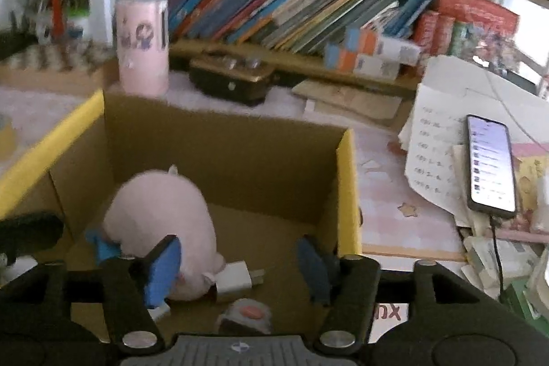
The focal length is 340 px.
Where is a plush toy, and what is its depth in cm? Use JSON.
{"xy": [156, 205], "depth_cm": 24.7}
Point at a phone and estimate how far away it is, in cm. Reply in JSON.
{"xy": [491, 174], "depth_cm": 34.8}
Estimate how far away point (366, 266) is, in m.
0.085
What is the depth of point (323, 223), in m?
0.299
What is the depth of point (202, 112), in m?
0.295
